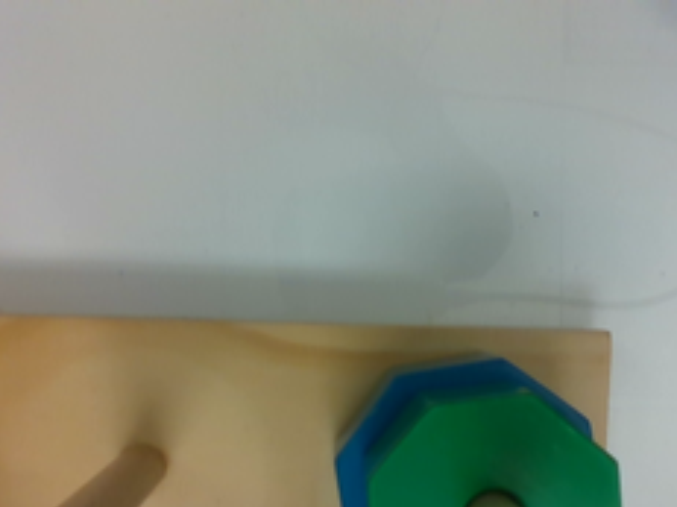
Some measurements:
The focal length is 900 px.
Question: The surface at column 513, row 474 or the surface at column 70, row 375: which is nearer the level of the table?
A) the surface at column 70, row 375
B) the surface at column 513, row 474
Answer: A

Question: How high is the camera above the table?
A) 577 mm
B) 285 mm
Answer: B

